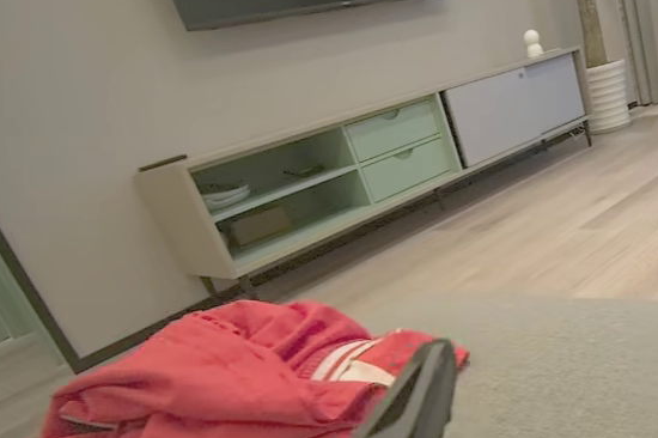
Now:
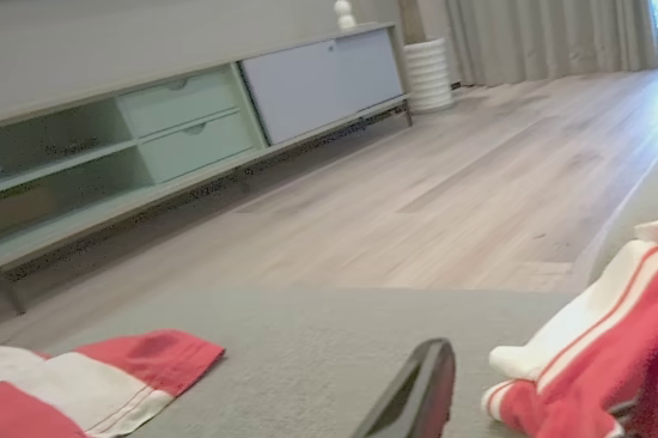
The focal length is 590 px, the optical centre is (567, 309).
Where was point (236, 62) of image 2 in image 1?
[439, 93]
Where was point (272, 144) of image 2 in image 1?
[467, 166]
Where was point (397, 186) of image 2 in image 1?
[579, 203]
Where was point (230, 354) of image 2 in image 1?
[474, 359]
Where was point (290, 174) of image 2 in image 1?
[479, 194]
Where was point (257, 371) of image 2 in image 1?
[505, 377]
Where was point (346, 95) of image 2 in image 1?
[532, 118]
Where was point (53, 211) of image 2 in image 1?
[288, 227]
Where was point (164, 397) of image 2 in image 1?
hidden
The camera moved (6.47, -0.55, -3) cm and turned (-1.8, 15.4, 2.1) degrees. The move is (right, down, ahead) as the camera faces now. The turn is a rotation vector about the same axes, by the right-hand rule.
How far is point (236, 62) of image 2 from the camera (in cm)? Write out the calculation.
Match in image 1: (439, 93)
Lens distortion: small
With the camera's turn undone = (439, 93) rotated by (1.8, -15.4, -2.1) degrees = (245, 56)
Shift in x = 245 - 236 = 9 px, too small to triangulate
Estimated depth ≈ 210.5 cm
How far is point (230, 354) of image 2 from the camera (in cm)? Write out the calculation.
Match in image 1: (474, 359)
Lens distortion: small
With the camera's turn undone = (474, 359) rotated by (1.8, -15.4, -2.1) degrees = (302, 350)
Shift in x = 302 - 230 = 72 px
Pixels from centre = 302 - 567 = -265 px
Depth = (focal length * move right - pixels from centre * move ahead) / shift = (590 * 6.47 - (-265) * (-3)) / 72 = (3817.3 - 795) / 72 = 3022.3 / 72 = 42.0 cm
